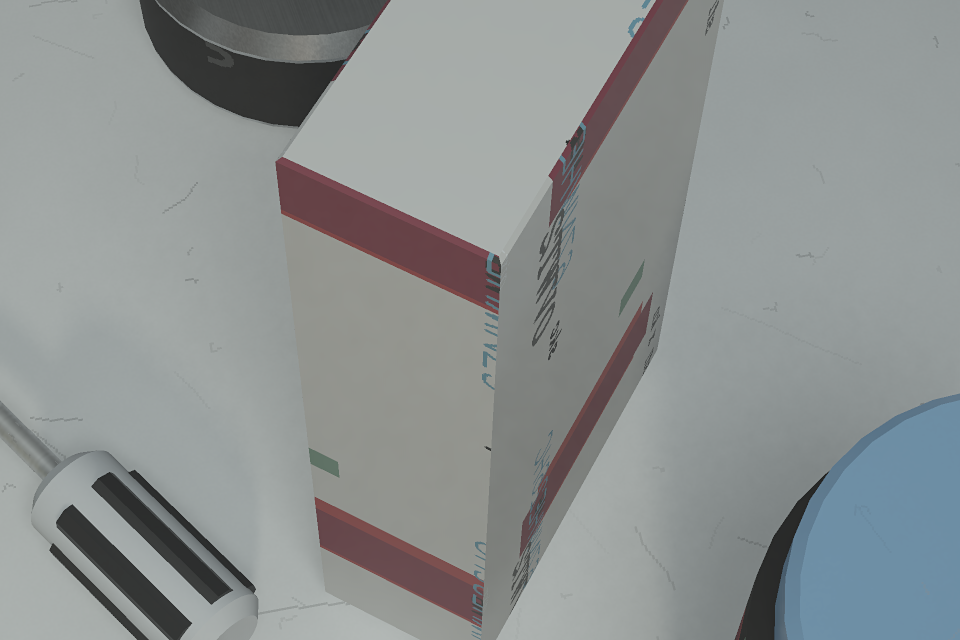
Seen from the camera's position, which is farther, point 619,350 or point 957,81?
point 957,81

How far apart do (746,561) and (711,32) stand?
132 mm

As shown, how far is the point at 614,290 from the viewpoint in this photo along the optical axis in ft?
1.28

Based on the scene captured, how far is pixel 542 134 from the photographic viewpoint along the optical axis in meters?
0.31

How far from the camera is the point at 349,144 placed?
30.5cm

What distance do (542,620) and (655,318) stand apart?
69mm

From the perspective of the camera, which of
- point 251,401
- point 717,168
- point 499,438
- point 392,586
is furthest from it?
point 717,168

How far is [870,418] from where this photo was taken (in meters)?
0.47

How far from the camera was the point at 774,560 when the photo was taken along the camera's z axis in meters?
0.34

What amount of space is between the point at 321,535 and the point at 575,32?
14.2 centimetres

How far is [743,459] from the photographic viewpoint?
1.521ft

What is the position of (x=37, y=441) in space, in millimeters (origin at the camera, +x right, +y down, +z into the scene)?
(-94, 26, 447)

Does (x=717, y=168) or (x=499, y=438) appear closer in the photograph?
(x=499, y=438)

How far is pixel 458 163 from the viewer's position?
0.30m

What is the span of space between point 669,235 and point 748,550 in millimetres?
76

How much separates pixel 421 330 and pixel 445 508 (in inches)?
2.41

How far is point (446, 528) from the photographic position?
38.4 cm

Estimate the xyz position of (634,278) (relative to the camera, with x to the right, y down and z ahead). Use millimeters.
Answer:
(30, -8, 406)

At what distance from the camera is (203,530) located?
1.486 ft

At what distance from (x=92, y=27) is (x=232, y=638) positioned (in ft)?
0.56

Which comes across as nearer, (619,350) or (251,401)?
(619,350)

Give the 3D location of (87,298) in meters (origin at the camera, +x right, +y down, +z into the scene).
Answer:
(-0.089, -0.005, 0.481)

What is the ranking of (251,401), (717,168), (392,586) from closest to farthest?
(392,586) < (251,401) < (717,168)
